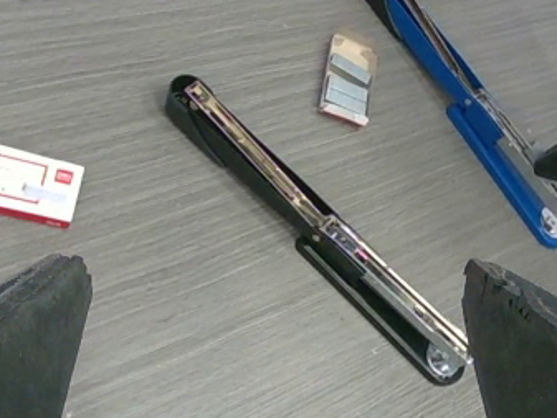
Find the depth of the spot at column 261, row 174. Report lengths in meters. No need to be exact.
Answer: Close to 0.44 meters.
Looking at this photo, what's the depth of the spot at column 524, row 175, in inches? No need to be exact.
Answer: Roughly 22 inches from the viewpoint.
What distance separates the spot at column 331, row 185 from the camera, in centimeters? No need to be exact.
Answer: Around 49 centimeters.
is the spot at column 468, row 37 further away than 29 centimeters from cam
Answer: Yes.
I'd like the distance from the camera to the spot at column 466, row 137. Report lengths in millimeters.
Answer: The spot at column 466, row 137 sits about 558 millimeters away.
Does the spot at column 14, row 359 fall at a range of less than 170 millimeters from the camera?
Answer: Yes.
